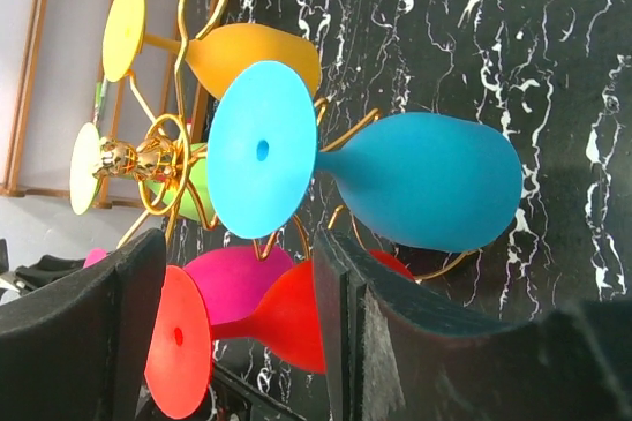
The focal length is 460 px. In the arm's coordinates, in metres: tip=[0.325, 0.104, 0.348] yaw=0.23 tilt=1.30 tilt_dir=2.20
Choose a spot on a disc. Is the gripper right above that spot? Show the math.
Disc: at (261, 150)
Where the gripper would land: (590, 259)
Error right in the picture ≈ -0.028 m
Error up in the picture ≈ 0.042 m
Picture right, in the arm's axes = (cos(yaw), sin(yaw)) = (cos(0.23), sin(0.23)) = (0.974, 0.228)
Picture up, in the arm's axes = (-sin(yaw), cos(yaw)) = (-0.228, 0.974)
Move = error right × picture right + error up × picture up = -0.028 × (0.974, 0.228) + 0.042 × (-0.228, 0.974) = (-0.037, 0.035) m
New position = tip + move = (0.325, 0.104) + (-0.037, 0.035) = (0.288, 0.139) m
Length of the move = √((-0.037)² + 0.035²) = 0.051 m
Lined up (within 0.02 m)? 0.051 ≥ 0.02, so no
